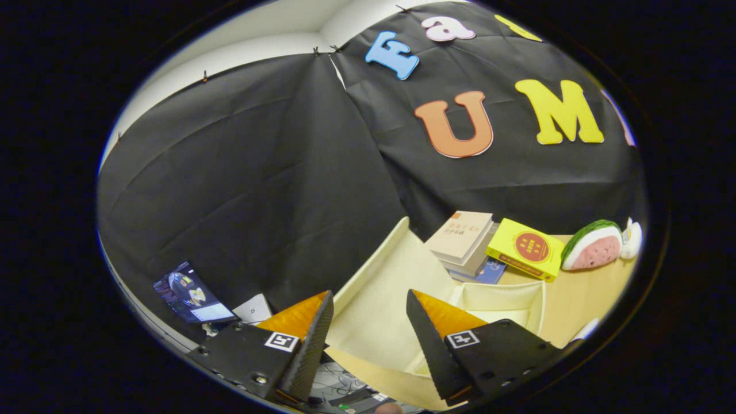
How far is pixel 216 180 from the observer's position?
1.855 ft

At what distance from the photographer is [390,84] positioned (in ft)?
2.486

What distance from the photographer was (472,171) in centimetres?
72.8

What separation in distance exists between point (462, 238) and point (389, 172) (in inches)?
23.60

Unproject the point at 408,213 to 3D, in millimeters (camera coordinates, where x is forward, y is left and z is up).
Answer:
(1082, -206, -20)

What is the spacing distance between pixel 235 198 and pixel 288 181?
262mm

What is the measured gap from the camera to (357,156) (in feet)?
2.926

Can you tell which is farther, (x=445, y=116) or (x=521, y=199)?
(x=445, y=116)

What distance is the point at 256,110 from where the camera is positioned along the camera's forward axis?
0.595m

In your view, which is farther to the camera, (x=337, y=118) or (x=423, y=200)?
(x=423, y=200)

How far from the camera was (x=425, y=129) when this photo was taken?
791 mm

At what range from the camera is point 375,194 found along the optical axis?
95.8 centimetres

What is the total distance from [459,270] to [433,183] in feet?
1.722

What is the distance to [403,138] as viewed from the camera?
884 millimetres

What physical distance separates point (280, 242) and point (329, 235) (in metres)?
0.240

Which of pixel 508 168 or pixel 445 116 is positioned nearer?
pixel 508 168

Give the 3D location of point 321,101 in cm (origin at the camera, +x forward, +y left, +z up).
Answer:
(74.5, 26.2, 62.7)
